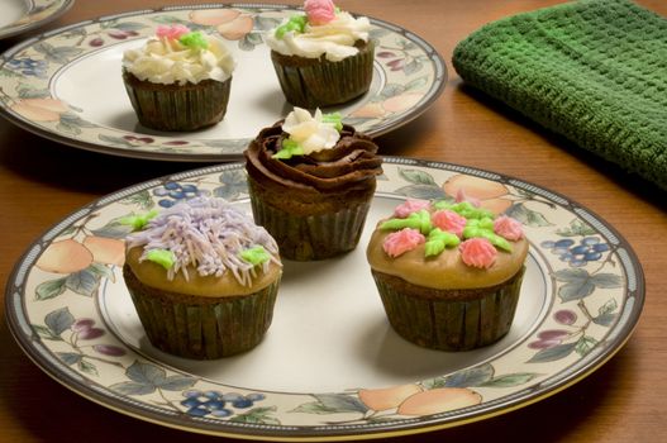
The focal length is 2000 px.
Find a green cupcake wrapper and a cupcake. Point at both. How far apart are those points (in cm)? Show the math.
Green cupcake wrapper: pixel (205, 322), depth ≈ 87.9 cm
Cupcake: pixel (201, 279), depth ≈ 86.9 cm
Offset across the image ≈ 1.9 cm
Depth offset = 87.9 − 86.9 = 1.0 cm
Distance = √(offset across the image² + depth offset²) = √(1.9² + 1.0²) = 2.1 cm
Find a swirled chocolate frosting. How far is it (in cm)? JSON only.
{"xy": [315, 165], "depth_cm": 97.2}
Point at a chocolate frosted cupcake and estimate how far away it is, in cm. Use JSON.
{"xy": [448, 274], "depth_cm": 87.2}
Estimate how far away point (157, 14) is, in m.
1.31
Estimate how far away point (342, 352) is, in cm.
89.7
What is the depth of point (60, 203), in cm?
103.9
